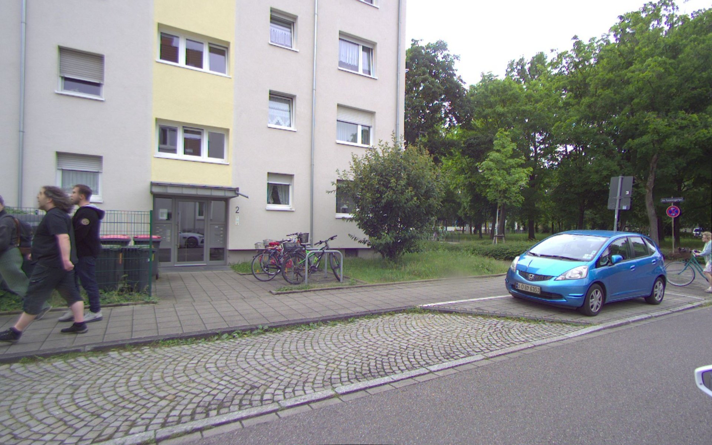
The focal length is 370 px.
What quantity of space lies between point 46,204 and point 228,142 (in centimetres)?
779

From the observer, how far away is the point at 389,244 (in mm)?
11763

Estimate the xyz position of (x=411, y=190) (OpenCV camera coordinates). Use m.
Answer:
(1.65, -1.04, 11.46)

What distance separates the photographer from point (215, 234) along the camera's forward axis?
1210 cm

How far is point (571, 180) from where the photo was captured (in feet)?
88.7

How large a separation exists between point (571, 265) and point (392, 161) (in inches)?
242

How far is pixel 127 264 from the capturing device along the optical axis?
258 inches

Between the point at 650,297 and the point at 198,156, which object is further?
the point at 198,156

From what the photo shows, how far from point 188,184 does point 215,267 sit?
246 cm

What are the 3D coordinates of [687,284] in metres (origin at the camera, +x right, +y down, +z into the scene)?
(9.37, 1.63, 10.41)

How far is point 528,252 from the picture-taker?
303 inches

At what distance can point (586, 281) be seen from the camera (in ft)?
22.0

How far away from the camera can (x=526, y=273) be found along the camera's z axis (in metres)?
7.14

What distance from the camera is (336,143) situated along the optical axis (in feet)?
45.7

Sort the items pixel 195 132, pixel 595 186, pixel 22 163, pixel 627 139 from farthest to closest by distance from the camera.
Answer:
pixel 595 186 → pixel 627 139 → pixel 195 132 → pixel 22 163

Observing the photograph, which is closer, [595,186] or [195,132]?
[195,132]

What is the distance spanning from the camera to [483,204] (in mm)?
39223

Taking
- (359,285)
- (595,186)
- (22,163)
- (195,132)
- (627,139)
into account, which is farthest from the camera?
(595,186)

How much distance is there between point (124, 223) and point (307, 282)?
20.0 feet

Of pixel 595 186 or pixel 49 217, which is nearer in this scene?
pixel 49 217

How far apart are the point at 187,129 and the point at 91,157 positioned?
3636 mm

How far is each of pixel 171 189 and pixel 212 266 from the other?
8.11ft

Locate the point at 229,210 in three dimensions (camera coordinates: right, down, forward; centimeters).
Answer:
(-425, -47, 1197)
